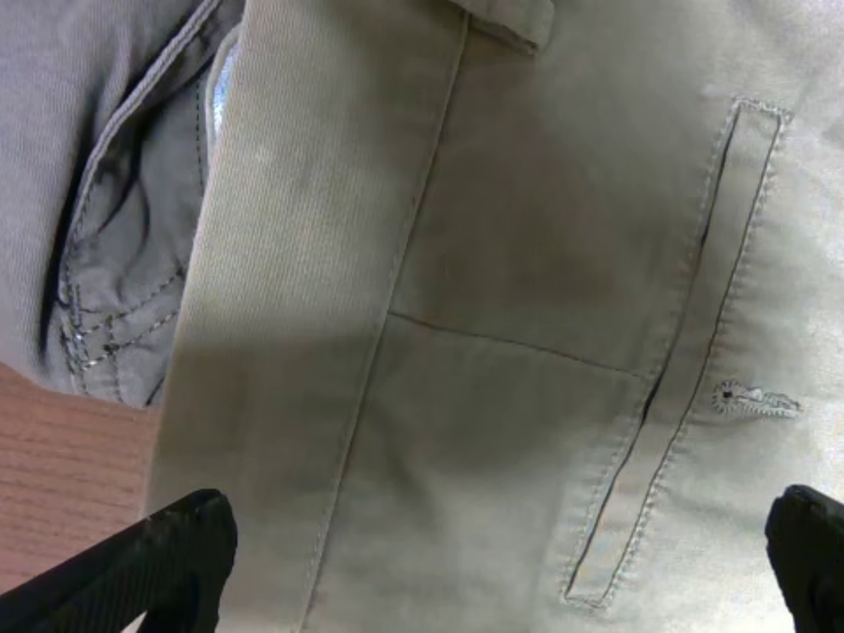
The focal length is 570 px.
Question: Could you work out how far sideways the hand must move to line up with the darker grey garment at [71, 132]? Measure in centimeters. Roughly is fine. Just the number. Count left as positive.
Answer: 9

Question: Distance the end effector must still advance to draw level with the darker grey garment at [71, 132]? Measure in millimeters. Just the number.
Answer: 48

